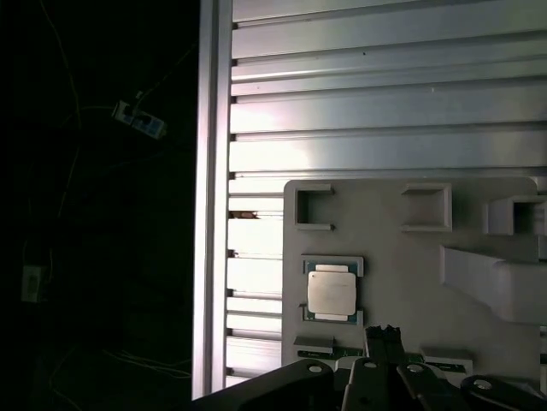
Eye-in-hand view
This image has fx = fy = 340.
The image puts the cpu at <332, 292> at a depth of 12 inches.
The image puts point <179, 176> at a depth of 52 inches.
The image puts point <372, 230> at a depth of 12 inches.
